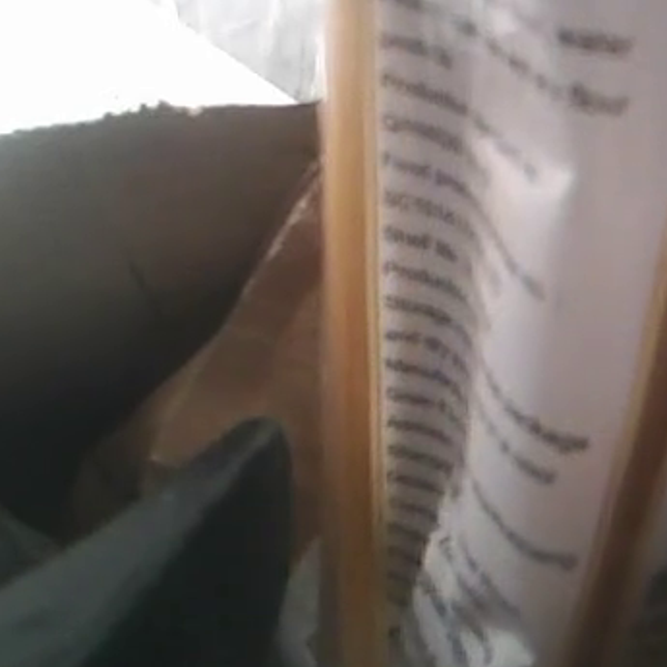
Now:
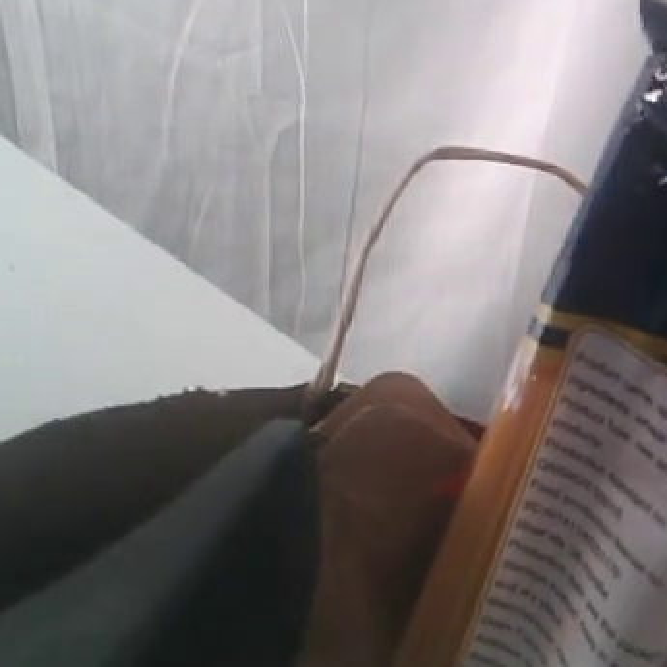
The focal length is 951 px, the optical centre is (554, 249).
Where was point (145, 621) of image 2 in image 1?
on the gripper
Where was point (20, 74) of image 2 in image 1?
out of view
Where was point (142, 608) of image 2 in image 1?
on the gripper
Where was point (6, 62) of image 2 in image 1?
out of view
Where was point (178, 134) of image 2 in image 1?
out of view
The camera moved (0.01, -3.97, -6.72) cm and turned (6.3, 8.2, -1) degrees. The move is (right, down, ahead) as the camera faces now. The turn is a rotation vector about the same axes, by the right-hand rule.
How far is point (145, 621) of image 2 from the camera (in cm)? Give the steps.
Same point in image 1: it moves with the camera, so can't triangulate
Depth: about 7.3 cm
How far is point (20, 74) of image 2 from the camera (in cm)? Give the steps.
Same point in image 1: out of view, so can't triangulate
Depth: about 94.5 cm
